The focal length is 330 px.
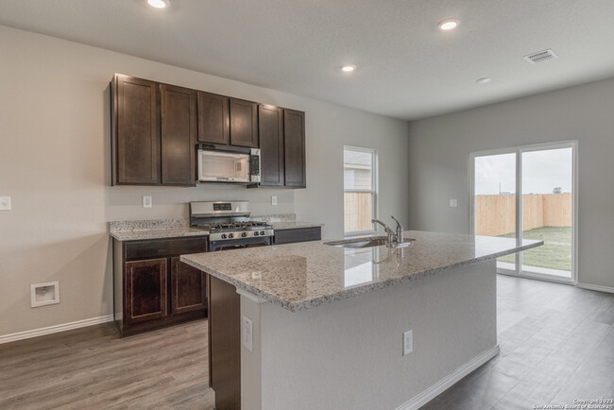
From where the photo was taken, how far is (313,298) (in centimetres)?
100

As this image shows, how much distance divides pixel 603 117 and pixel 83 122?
591cm

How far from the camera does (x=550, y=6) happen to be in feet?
8.11

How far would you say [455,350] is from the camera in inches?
80.4

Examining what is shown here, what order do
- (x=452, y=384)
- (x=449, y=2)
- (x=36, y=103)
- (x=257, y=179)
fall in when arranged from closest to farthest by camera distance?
(x=452, y=384), (x=449, y=2), (x=36, y=103), (x=257, y=179)

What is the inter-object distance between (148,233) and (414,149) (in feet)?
16.3

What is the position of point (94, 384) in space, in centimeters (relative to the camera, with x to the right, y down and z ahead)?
(-135, 114, 207)

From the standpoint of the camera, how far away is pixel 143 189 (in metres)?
3.36

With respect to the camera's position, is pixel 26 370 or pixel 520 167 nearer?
pixel 26 370

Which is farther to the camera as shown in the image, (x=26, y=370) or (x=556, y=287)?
(x=556, y=287)

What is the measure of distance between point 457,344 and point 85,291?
322cm

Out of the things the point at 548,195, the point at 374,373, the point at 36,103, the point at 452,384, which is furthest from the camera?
the point at 548,195

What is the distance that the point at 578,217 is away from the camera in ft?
14.0

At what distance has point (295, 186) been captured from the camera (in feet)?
13.9

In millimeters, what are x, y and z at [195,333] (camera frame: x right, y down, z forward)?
(-981, 1130, 2852)

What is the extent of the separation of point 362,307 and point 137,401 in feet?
4.76

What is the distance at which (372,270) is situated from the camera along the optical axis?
4.50 ft

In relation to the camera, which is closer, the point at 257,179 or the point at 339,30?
the point at 339,30

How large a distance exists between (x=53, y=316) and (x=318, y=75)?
3633mm

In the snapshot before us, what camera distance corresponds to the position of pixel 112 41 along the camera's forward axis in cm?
299

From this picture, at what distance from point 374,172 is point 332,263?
4473 mm

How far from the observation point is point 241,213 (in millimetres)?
3986

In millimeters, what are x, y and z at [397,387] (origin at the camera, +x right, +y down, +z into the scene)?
(468, 948, 1688)
